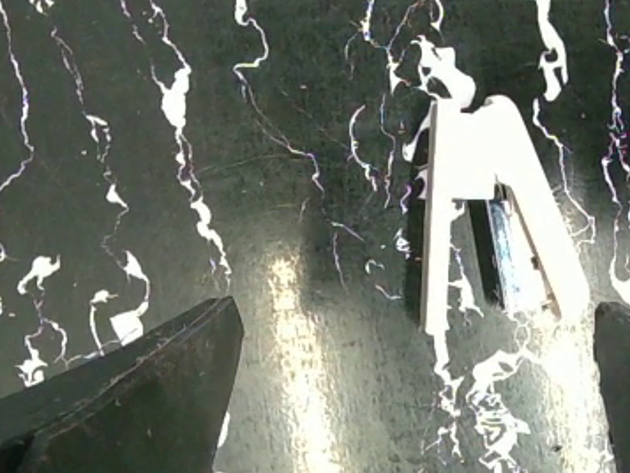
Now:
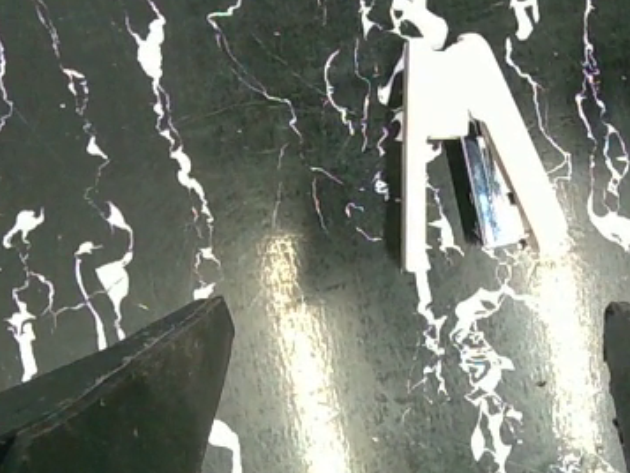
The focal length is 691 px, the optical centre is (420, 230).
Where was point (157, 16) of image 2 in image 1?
[183, 65]
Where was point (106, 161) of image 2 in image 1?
[125, 209]
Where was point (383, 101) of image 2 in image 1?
[408, 158]
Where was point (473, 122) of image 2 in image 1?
[499, 186]
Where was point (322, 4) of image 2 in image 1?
[349, 59]
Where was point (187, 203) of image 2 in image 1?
[206, 255]
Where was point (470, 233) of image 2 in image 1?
[490, 295]
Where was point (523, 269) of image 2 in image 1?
[542, 332]
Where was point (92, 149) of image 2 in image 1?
[112, 196]
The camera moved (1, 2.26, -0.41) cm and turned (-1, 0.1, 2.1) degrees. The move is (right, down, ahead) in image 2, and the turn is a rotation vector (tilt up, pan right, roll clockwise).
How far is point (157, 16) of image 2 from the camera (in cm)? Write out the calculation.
Same point in image 1: (183, 65)
Lens distortion: small
Corrected for the turn = (183, 65) rotated by (1, -0.1, -2.1) degrees = (175, 61)
Shift in y = 61 - 16 = 45 px
Pixels from centre = 61 - 230 = -169 px
Depth = (focal length · move down - pixels from centre · move ahead) / shift = (691 · 2.26 - (-169) · (-0.41)) / 45 = (1561.66 - 69.29) / 45 = 1492.37 / 45 = 33.2 cm
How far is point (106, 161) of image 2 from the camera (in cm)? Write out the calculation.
Same point in image 1: (125, 209)
Lens distortion: small
Corrected for the turn = (125, 209) rotated by (1, -0.1, -2.1) degrees = (123, 208)
Shift in y = 208 - 161 = 47 px
Pixels from centre = 208 - 230 = -22 px
Depth = (focal length · move down - pixels from centre · move ahead) / shift = (691 · 2.26 - (-22) · (-0.41)) / 47 = (1561.66 - 9.02) / 47 = 1552.64 / 47 = 33.0 cm
